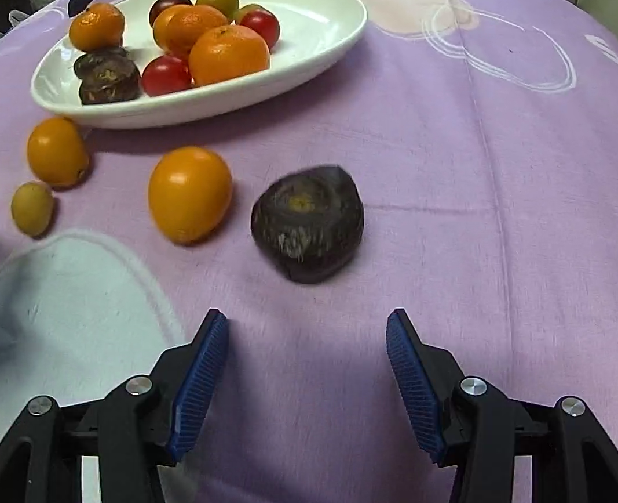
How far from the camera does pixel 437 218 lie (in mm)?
153

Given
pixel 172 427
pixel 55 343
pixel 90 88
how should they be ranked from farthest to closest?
1. pixel 90 88
2. pixel 55 343
3. pixel 172 427

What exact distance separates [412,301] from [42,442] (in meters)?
0.128

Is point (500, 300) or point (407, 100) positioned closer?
point (500, 300)

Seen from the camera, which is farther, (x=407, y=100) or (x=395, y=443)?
(x=407, y=100)

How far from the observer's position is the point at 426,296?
0.134m

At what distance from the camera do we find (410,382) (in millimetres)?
94

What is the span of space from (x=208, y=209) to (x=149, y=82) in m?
0.104

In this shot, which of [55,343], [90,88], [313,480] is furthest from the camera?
[90,88]

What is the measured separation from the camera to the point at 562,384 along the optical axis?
0.356 ft

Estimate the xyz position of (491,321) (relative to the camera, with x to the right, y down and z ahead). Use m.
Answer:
(0.072, 0.029, 0.127)

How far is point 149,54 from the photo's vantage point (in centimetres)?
23.1

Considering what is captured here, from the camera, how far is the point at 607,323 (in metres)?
0.118

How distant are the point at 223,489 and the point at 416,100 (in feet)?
0.721

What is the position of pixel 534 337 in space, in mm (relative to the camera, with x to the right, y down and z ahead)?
(91, 36, 121)

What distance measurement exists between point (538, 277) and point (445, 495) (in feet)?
0.323

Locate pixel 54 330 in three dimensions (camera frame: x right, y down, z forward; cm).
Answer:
(-10.9, 3.6, 12.3)

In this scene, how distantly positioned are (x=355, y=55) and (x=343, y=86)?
0.146ft

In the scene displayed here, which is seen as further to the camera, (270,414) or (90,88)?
(90,88)

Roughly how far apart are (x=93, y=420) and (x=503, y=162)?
207 mm

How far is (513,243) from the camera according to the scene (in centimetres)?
14.4

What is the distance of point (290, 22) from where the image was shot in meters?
0.248

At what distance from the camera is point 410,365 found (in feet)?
0.312
